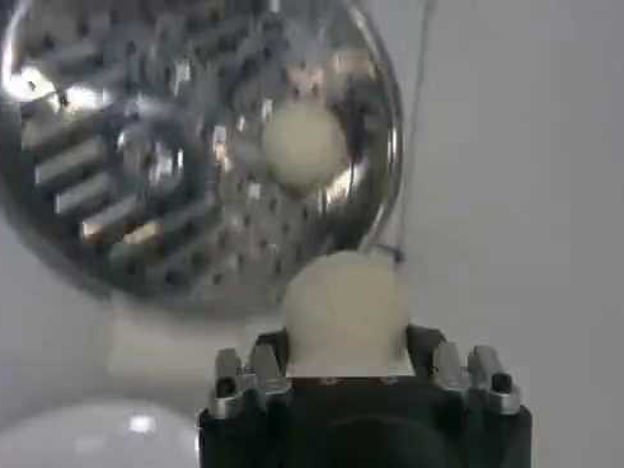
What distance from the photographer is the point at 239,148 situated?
1.155 feet

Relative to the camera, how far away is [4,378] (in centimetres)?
38.2

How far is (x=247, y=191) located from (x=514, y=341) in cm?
47.4

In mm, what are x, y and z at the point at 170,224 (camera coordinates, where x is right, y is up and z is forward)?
(-105, 7, 320)

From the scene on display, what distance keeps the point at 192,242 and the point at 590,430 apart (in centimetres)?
70.4

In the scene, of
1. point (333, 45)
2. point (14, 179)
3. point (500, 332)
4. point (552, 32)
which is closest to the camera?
point (14, 179)

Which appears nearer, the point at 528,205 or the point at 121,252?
the point at 121,252

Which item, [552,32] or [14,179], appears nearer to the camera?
[14,179]

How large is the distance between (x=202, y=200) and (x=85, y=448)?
0.260m

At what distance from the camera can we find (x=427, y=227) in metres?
0.569

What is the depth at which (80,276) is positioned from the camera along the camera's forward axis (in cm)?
28.9

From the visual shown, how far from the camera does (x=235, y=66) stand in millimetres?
360

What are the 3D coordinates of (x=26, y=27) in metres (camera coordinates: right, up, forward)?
(-0.191, 0.138, 0.290)

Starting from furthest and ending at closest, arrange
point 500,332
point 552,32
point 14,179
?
point 552,32 → point 500,332 → point 14,179

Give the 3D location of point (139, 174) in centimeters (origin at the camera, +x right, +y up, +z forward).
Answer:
(-12.6, 4.3, 31.3)

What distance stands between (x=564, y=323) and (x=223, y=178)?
60.4 cm

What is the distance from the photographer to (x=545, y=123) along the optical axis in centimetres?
68.2

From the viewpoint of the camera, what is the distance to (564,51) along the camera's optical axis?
74.5 cm

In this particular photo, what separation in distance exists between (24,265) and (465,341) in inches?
20.27

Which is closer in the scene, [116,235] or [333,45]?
[116,235]

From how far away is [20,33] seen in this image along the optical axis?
288mm

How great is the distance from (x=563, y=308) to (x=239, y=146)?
0.593m

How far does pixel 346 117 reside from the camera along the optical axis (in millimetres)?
374
